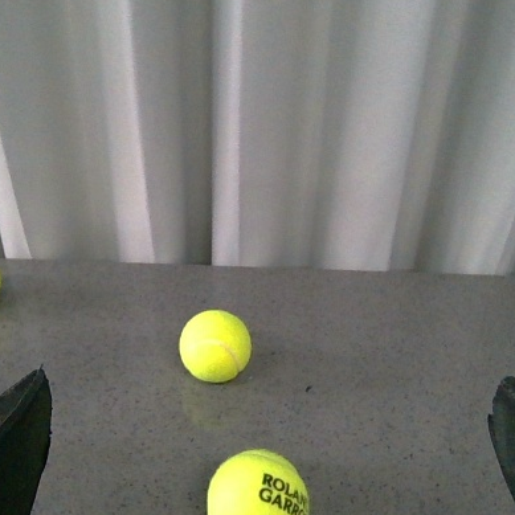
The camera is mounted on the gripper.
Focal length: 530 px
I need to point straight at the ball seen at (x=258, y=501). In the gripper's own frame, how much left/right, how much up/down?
16mm to the right, then 215mm down.

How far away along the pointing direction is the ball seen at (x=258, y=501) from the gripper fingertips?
133mm.

